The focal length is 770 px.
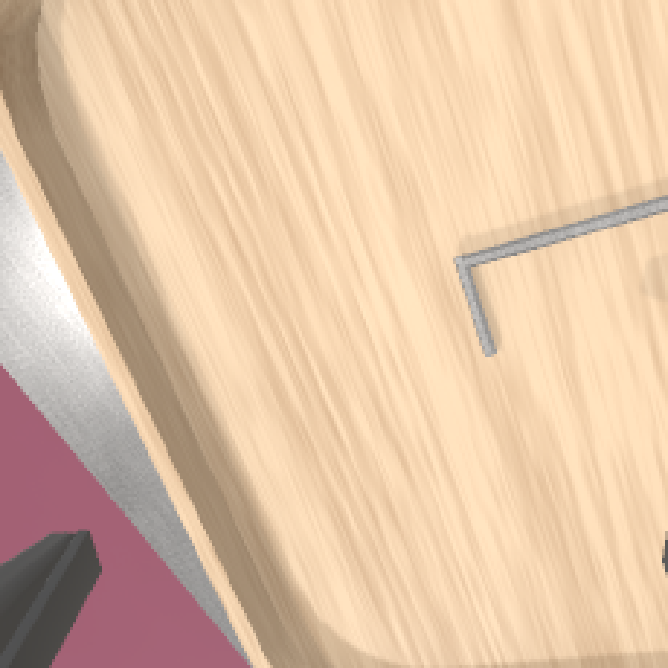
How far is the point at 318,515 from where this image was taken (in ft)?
0.821

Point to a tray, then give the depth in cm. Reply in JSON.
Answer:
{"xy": [614, 24], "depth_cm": 17.5}

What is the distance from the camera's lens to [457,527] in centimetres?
23.0

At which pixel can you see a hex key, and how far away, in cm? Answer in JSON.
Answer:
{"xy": [585, 230], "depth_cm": 18.6}

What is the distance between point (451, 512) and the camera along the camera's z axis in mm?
229

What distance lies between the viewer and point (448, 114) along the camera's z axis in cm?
19.6
